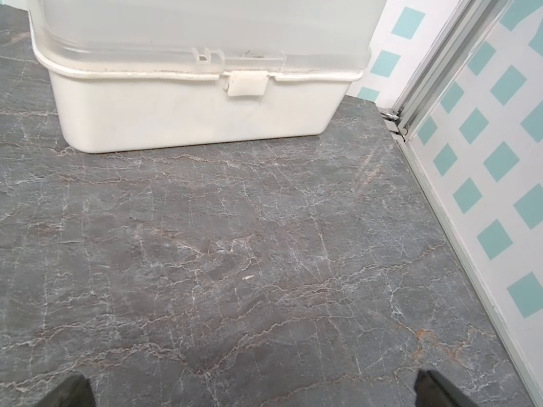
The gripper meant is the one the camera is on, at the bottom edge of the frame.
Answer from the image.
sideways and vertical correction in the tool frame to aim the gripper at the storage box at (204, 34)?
left: 3 cm and up: 9 cm
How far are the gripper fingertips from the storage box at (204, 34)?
roughly 20 cm
